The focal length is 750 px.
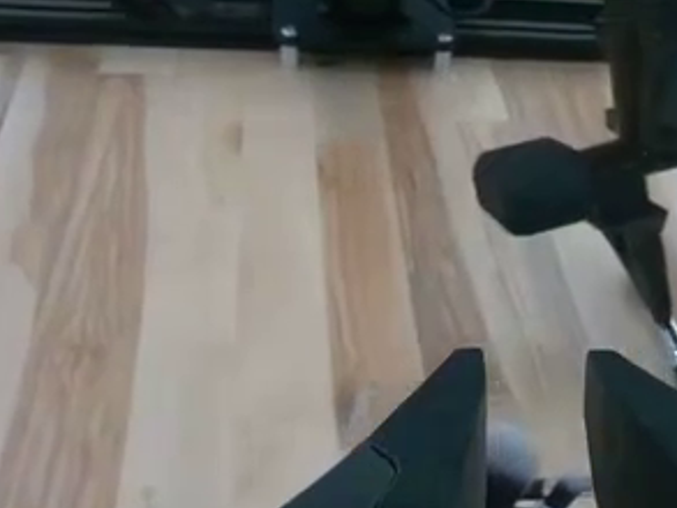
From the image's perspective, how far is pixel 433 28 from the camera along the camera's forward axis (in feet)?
1.682

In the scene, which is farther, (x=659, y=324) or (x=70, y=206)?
(x=70, y=206)

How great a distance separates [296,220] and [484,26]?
0.226m

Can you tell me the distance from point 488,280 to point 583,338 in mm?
58

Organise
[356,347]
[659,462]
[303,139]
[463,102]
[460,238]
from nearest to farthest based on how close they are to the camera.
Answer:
[659,462]
[356,347]
[460,238]
[303,139]
[463,102]

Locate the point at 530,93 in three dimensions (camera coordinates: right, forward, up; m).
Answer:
(0.134, 0.508, 0.112)

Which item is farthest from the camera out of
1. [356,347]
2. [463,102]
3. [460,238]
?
[463,102]

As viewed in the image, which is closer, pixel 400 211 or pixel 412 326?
pixel 412 326

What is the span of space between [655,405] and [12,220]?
38.2cm

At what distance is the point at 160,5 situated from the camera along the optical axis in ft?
1.643

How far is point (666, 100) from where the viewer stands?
0.266 m

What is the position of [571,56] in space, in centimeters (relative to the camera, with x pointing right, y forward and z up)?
(17.5, 54.1, 14.8)

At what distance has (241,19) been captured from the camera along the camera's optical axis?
51.0 centimetres

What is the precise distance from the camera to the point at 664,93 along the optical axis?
26.7cm

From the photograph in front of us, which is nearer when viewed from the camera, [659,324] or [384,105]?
[659,324]

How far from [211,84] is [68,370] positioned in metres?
0.217

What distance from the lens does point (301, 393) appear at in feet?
1.126

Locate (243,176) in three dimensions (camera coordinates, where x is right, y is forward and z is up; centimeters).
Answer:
(-5.1, 43.7, 4.4)

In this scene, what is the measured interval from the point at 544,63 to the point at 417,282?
9.45 inches

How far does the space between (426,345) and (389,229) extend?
0.259 ft

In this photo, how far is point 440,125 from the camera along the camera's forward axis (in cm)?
47.8

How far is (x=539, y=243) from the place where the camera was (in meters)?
0.411

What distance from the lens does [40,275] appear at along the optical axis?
0.384 metres
